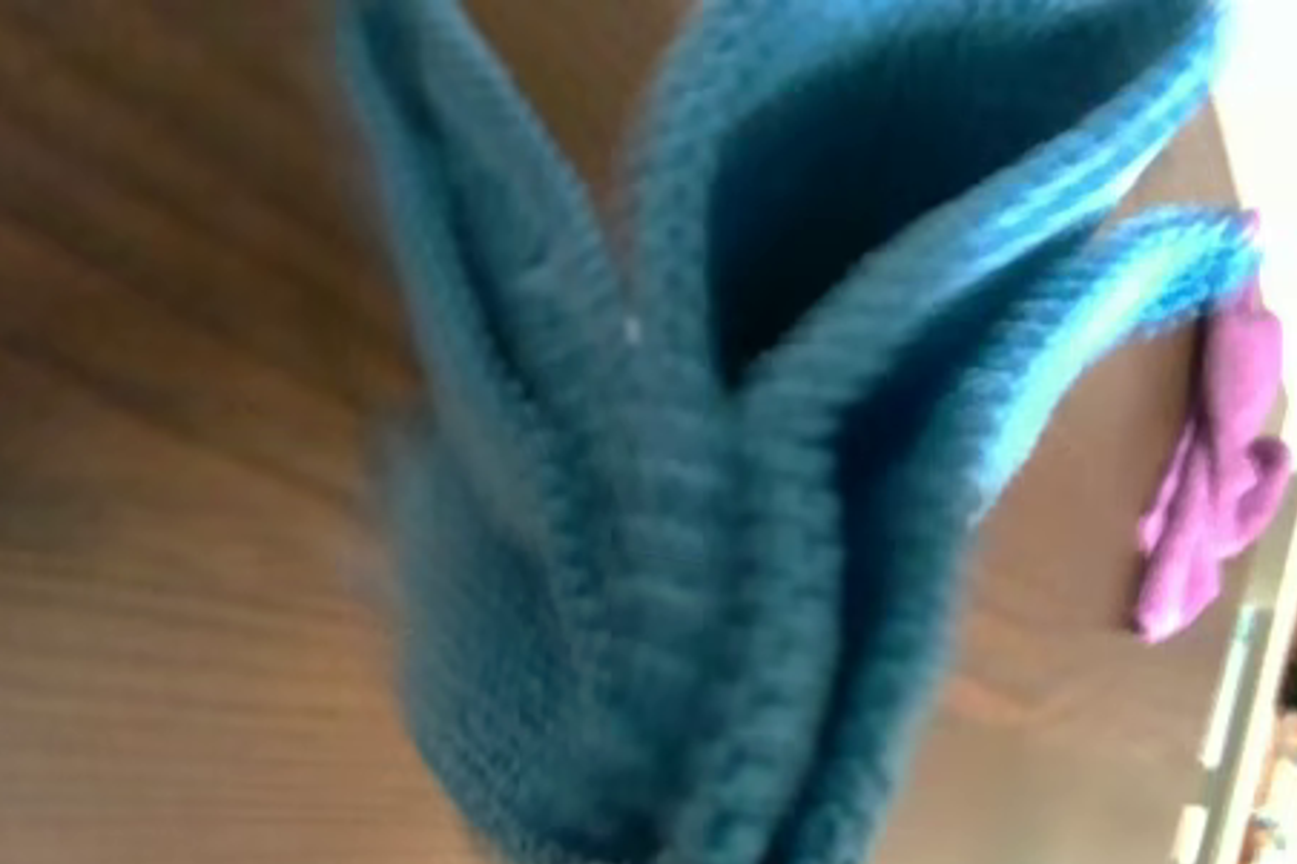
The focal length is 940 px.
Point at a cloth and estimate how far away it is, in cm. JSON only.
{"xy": [1209, 512], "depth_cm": 54.6}
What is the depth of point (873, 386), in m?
0.087
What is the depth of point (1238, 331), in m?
0.530
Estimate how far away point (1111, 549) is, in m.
0.491
